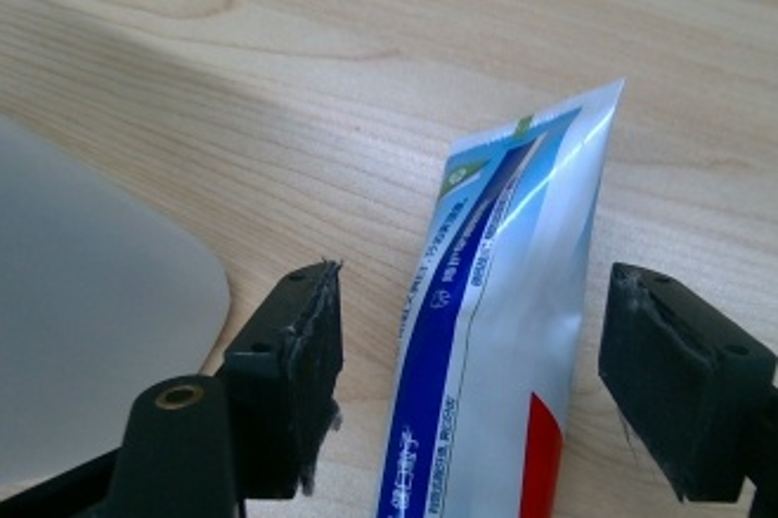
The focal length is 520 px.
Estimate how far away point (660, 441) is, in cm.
8.3
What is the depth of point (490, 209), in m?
0.122
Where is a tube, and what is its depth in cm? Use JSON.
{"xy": [485, 355], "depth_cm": 11.3}
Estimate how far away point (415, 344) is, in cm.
11.2
